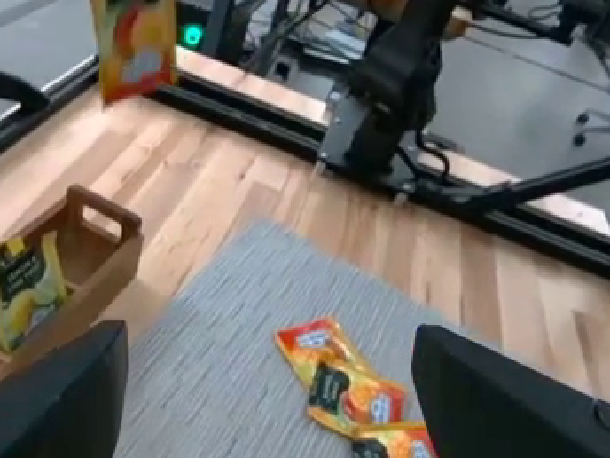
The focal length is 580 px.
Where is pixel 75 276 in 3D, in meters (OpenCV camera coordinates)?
(-0.191, 0.039, 0.458)

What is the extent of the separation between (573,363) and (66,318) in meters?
0.488

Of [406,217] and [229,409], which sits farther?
[406,217]

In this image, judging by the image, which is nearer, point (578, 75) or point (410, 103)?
point (410, 103)

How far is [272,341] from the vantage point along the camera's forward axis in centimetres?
48.8

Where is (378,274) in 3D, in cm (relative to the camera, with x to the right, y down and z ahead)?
(7.4, 4.8, 61.1)

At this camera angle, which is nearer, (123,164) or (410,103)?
(123,164)

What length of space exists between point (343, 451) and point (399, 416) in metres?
0.065

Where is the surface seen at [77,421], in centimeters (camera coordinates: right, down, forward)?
(-3.1, 2.6, 7.4)

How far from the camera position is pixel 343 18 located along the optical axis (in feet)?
10.712

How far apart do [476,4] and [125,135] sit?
1332 mm

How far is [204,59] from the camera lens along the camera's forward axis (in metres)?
0.871

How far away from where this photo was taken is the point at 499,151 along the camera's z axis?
3.144m

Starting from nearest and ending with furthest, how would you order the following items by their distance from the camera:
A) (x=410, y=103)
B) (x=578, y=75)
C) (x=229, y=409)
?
(x=229, y=409) < (x=410, y=103) < (x=578, y=75)

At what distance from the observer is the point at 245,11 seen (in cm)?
208.5

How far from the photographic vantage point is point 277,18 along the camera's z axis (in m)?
2.625

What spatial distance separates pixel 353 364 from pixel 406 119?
0.325 meters

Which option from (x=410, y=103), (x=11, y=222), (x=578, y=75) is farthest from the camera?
(x=578, y=75)

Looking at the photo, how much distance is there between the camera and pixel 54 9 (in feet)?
9.298

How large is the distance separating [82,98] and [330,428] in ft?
1.621

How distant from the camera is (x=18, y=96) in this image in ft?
1.933

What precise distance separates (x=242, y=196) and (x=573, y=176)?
37.2 centimetres

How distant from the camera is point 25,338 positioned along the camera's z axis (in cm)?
35.9
